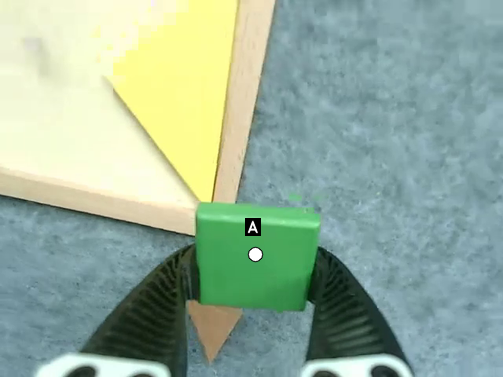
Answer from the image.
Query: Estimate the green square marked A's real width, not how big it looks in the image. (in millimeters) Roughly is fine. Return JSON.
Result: {"estimate_mm": 37}
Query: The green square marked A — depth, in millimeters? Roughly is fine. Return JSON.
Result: {"estimate_mm": 109}
